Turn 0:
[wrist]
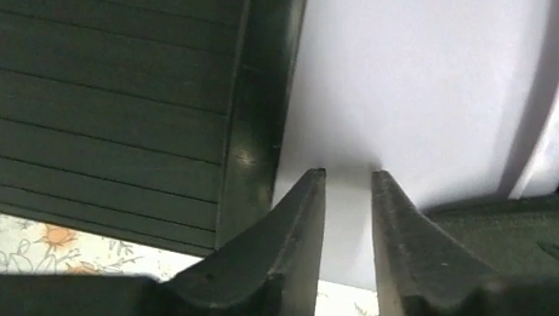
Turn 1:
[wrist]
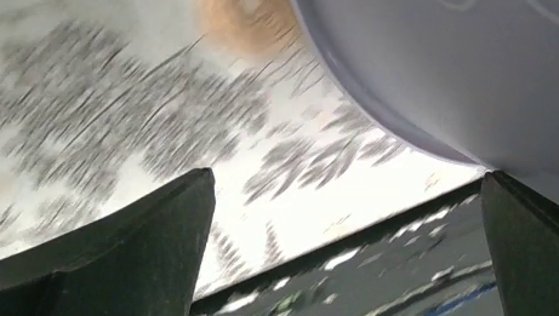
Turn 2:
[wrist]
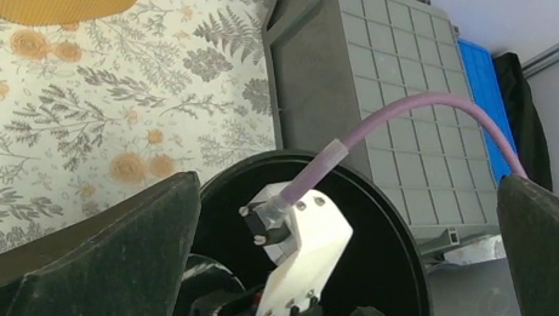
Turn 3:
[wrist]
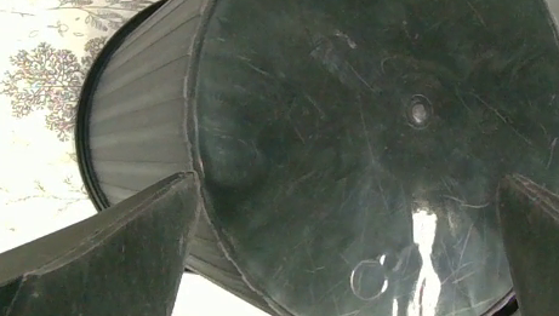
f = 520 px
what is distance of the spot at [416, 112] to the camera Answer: The spot at [416, 112] has a depth from the camera of 0.185 m.
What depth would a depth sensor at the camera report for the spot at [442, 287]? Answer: The spot at [442, 287] has a depth from the camera of 0.191 m.
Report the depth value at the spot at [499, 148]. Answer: The z-distance from the camera to the spot at [499, 148] is 0.193 m.
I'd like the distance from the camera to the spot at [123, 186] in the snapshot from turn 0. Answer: The spot at [123, 186] in the snapshot from turn 0 sits 0.171 m from the camera.
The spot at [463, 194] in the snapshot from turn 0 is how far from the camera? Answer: The camera sees the spot at [463, 194] in the snapshot from turn 0 at a depth of 0.146 m.
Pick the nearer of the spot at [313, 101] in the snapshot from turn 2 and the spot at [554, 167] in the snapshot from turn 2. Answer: Looking at the spot at [313, 101] in the snapshot from turn 2 and the spot at [554, 167] in the snapshot from turn 2, the camera sits closer to the spot at [313, 101] in the snapshot from turn 2.
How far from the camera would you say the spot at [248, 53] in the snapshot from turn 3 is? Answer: Seen from the camera, the spot at [248, 53] in the snapshot from turn 3 lies at a depth of 0.165 m.
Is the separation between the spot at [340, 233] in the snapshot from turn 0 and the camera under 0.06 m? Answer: No.
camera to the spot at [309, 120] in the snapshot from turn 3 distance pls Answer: The spot at [309, 120] in the snapshot from turn 3 lies at roughly 0.174 m from the camera.
